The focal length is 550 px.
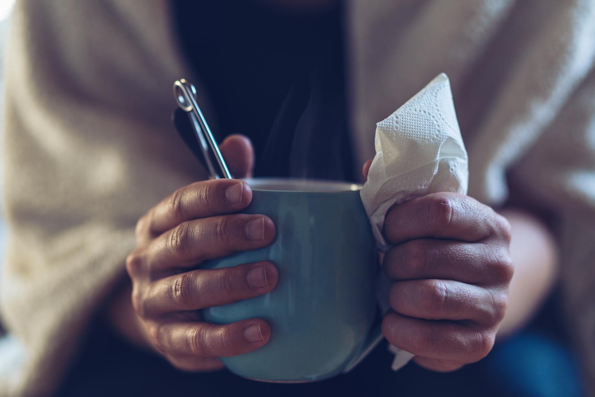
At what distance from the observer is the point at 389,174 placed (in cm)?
24

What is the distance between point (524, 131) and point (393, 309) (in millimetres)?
287

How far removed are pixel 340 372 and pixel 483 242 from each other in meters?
0.11

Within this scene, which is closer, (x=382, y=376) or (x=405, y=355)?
(x=405, y=355)

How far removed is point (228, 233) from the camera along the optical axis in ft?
0.80

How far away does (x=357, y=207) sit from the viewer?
26 cm

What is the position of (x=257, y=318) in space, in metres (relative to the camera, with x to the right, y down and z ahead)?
(-0.02, 0.06, 0.26)

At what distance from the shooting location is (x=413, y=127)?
234mm

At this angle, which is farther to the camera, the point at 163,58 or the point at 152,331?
the point at 163,58

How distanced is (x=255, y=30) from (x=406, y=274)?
1.43ft

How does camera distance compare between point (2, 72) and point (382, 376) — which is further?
point (2, 72)

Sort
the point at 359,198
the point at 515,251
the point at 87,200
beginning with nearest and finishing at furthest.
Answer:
the point at 359,198 → the point at 515,251 → the point at 87,200

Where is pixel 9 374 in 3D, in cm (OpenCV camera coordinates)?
(-29, 17, 55)

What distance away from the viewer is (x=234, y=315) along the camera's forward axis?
0.26 m

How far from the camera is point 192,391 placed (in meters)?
0.49

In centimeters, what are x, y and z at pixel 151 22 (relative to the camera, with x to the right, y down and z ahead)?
(-14, -17, 53)

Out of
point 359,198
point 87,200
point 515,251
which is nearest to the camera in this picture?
point 359,198

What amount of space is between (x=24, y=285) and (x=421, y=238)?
1.57ft

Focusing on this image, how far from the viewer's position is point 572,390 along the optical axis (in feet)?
1.64

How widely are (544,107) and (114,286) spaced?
1.37 ft

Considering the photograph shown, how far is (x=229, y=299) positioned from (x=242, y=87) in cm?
38

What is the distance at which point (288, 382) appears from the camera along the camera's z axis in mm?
278

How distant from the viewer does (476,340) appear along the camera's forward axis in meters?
0.25
